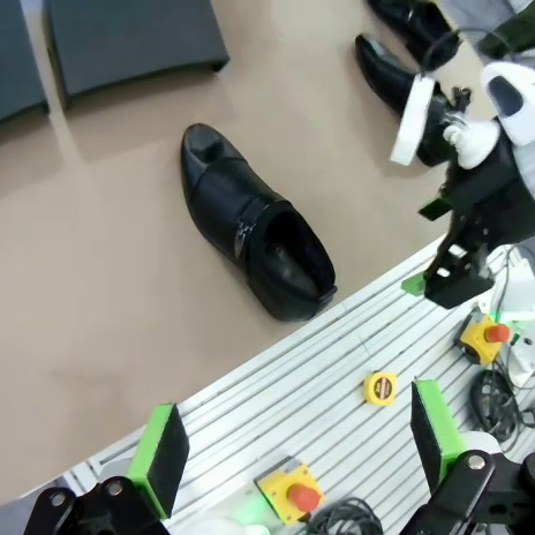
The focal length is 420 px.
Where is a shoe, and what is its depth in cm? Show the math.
Location: (236, 212)
Opposite edges: (218, 250), (281, 196)
Span in pixels = √((281 − 218)² + (250 − 196)²) = 83 px
Physical span ≈ 9.6 cm
Distance = focal length × physical span ÷ span in pixels = 420 × 9.6 ÷ 83 = 48.6 cm
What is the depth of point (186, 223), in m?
0.494
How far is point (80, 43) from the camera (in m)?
0.395
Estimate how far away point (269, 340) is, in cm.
51.0
